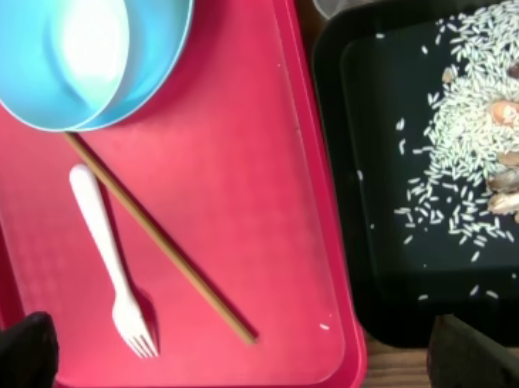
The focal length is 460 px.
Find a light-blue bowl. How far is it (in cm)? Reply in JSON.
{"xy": [51, 20], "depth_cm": 33.7}
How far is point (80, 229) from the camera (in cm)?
36.4
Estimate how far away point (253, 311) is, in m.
0.324
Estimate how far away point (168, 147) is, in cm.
32.7
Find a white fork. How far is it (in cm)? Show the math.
Location: (127, 311)
Opposite edges: (75, 166), (142, 356)
Size in the image = √((142 - 75)² + (356 - 166)²) = 201 px
True size ≈ 15.6 cm
Distance = focal length × true size / size in the image = 460 × 15.6 / 201 = 35.7 cm
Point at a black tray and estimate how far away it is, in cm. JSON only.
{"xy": [377, 77], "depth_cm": 27.3}
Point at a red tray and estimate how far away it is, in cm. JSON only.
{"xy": [215, 154], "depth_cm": 31.6}
